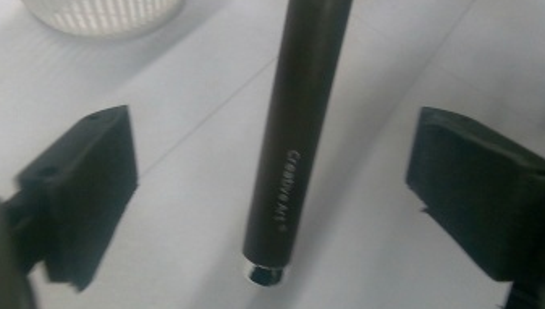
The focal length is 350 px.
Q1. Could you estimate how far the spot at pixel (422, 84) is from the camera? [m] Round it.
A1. 0.28

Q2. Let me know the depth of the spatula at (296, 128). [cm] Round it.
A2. 10

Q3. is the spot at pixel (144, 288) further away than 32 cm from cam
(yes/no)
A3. No

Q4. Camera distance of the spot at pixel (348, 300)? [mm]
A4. 185

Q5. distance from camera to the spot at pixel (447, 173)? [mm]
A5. 88

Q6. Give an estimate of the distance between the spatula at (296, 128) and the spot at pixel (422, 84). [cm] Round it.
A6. 21

